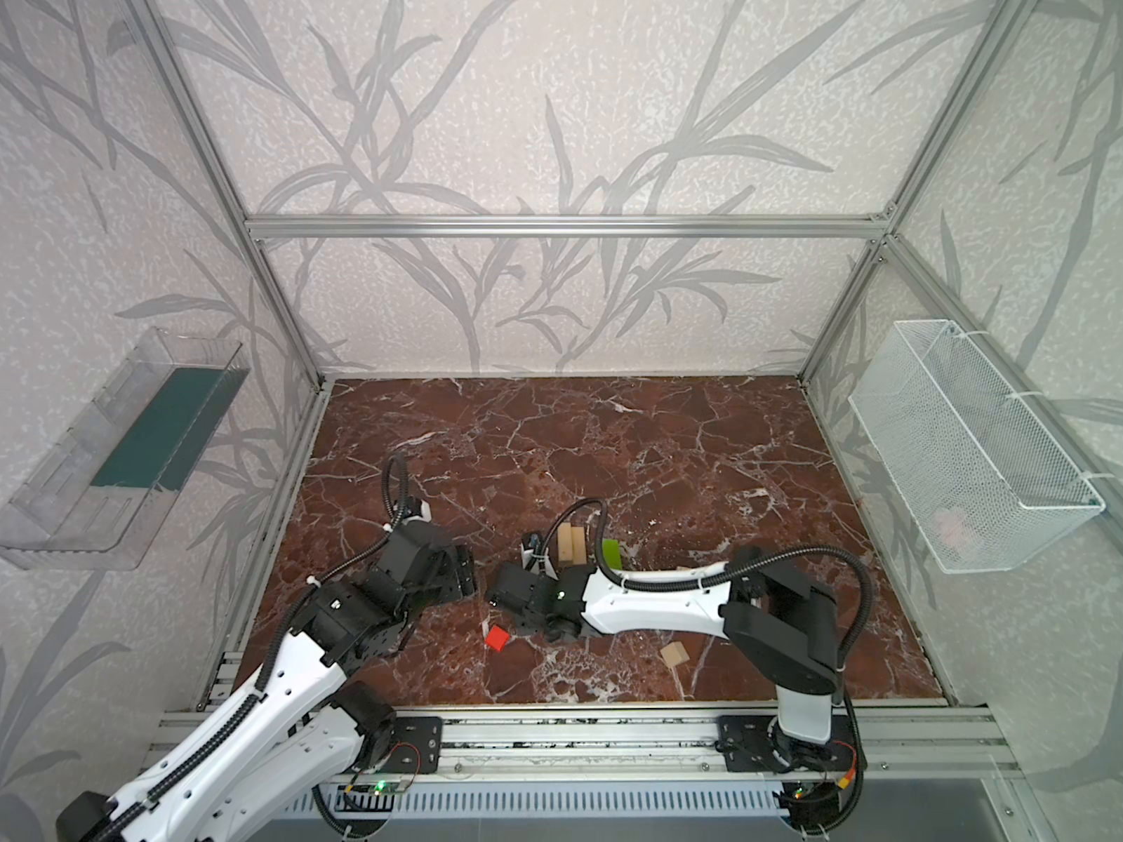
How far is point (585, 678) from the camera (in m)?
0.815
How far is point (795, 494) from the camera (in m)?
1.037
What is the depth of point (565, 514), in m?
0.796
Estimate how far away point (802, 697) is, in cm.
56.1
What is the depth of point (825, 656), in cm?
46.9
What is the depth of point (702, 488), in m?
1.046
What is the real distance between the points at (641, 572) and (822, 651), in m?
0.182
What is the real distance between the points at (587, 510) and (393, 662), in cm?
43.3
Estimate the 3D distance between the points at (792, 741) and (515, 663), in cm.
40.0
